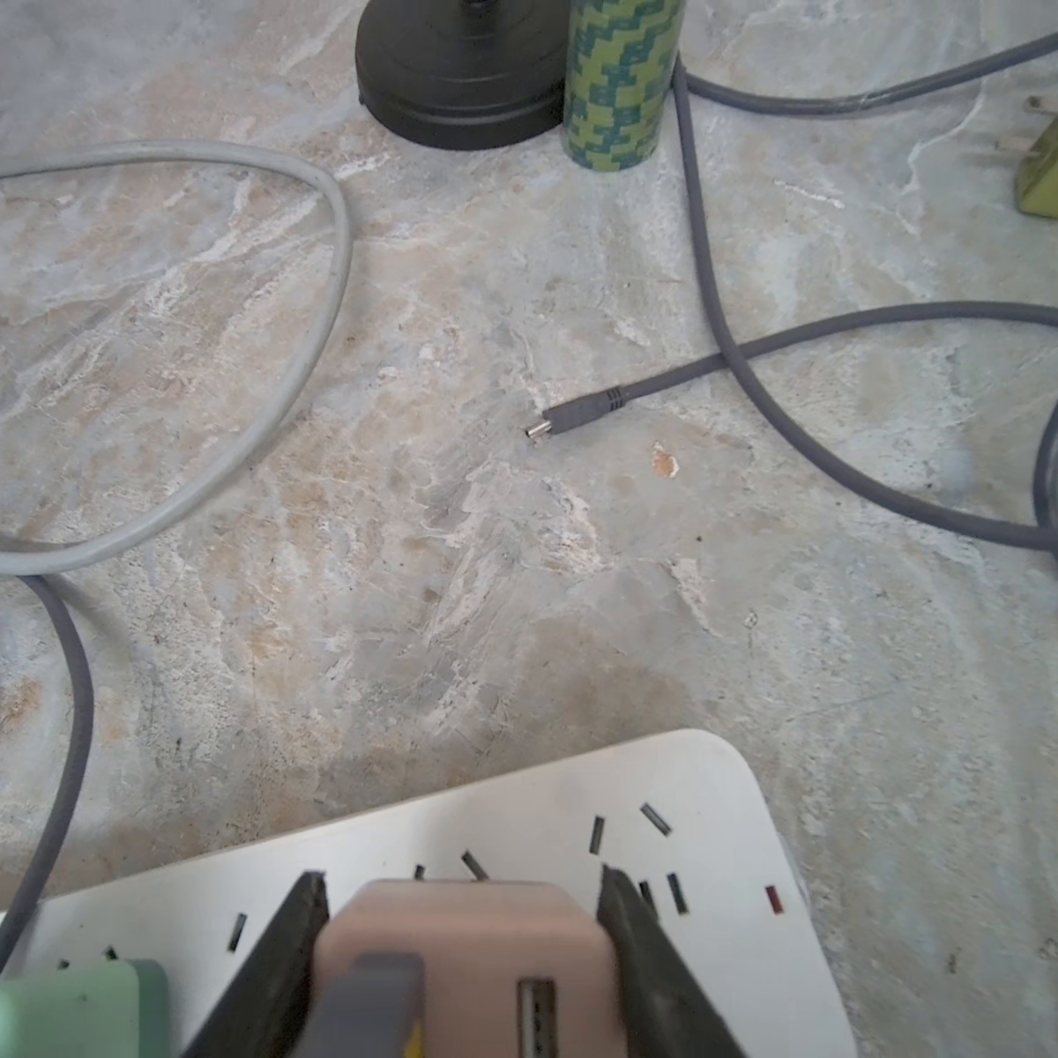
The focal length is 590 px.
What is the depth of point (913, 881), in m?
0.149
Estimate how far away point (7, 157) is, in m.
0.287
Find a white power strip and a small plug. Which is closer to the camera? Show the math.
White power strip: at (669, 791), depth ≈ 13.6 cm
Small plug: at (593, 406), depth ≈ 19.7 cm
Compare the depths: 13.6 < 19.7
Closer to the camera: white power strip
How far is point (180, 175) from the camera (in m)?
0.273
